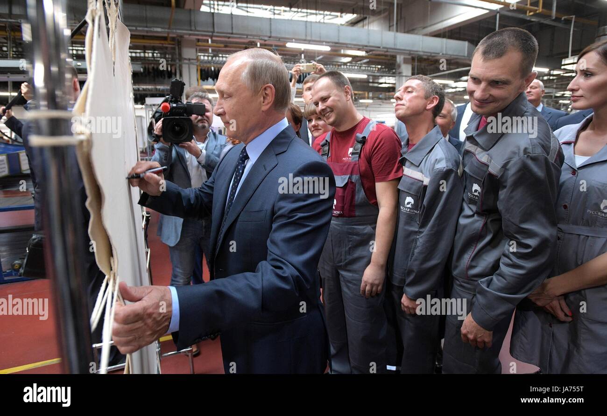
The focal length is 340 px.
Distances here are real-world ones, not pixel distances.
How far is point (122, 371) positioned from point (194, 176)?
1409mm

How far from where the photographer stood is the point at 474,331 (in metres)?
1.34

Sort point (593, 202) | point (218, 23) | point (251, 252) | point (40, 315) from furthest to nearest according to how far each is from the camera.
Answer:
point (218, 23)
point (40, 315)
point (593, 202)
point (251, 252)

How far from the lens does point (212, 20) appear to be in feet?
21.4

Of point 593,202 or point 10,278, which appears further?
point 10,278

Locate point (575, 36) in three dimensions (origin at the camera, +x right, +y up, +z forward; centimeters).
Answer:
(721, 455, 901)

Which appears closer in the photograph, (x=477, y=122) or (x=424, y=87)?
(x=477, y=122)

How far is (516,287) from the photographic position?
1.24 m

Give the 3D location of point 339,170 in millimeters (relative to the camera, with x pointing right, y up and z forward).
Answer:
(204, 214, 1941)

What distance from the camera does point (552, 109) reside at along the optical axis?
123 inches

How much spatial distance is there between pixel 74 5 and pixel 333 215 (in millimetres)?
5234

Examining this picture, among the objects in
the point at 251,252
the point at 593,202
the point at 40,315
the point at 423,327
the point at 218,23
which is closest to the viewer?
the point at 251,252

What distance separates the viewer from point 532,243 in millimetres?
1190

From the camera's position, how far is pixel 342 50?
977 cm

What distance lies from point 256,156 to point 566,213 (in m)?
1.21

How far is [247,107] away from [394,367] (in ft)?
5.93

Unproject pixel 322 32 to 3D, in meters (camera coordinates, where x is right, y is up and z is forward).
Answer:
(0.40, 3.64, 7.07)

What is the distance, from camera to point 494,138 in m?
1.31

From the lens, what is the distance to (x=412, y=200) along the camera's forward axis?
1717mm

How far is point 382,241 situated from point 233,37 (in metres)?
6.38

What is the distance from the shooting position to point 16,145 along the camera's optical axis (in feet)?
15.1

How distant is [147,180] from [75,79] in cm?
33

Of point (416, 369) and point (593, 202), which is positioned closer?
point (593, 202)
